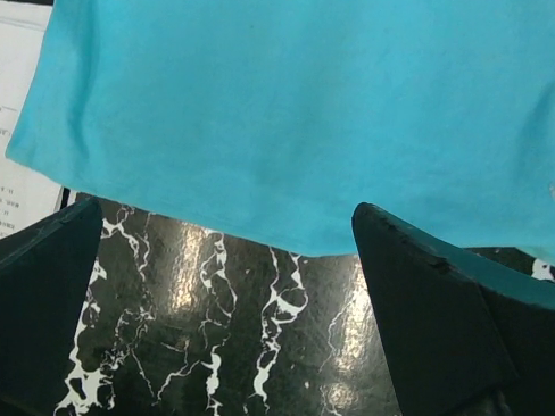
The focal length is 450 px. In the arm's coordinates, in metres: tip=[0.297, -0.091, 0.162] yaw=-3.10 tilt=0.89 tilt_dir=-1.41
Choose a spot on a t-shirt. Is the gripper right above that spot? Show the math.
T-shirt: pixel (272, 56)
Where the gripper would land: (261, 192)
Gap right in the picture: about 0.006 m
Gap up in the picture: about 0.091 m
Picture right, in the arm's axes = (cos(yaw), sin(yaw)) = (cos(-3.10), sin(-3.10)) = (-0.999, -0.042)
Picture up, in the arm's axes = (-sin(yaw), cos(yaw)) = (0.042, -0.999)
Move = gap right * picture right + gap up * picture up = 0.006 * (-0.999, -0.042) + 0.091 * (0.042, -0.999) = (-0.002, -0.091) m
New position = tip + move = (0.297, -0.091) + (-0.002, -0.091) = (0.295, -0.182) m
Length of the move = sqrt((-0.002)^2 + (-0.091)^2) = 0.091 m
Lined up (within 0.02 m)? 0.091 >= 0.02, so no
